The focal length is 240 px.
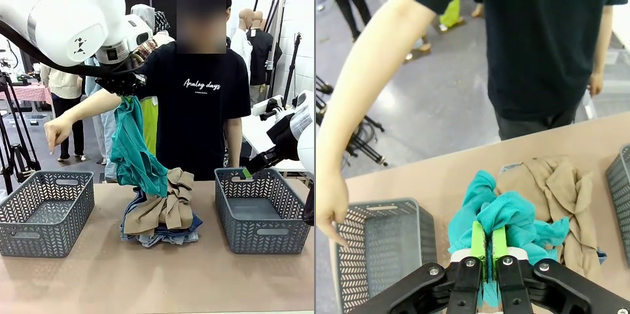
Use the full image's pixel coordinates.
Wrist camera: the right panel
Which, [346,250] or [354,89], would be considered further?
[346,250]

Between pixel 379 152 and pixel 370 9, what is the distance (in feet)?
7.27

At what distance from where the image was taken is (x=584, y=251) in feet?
1.29

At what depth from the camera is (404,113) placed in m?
1.81

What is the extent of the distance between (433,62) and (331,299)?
2115 millimetres

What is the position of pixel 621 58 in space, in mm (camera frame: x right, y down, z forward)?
(1264, -846, 1628)

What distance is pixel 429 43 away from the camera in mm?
2079

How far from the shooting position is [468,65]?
6.160 ft

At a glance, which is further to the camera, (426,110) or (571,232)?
(426,110)

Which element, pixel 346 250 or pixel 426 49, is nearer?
pixel 346 250

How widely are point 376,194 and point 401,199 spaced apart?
0.651ft

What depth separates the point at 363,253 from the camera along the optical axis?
55.2 centimetres

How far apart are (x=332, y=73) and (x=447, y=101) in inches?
58.92

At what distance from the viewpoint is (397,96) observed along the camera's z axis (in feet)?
6.22

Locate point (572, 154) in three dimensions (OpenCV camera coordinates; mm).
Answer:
(257, -6, 580)

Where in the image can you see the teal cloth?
(511, 219)

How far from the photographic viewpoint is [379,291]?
520 mm

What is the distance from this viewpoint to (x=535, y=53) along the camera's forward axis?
0.46 m
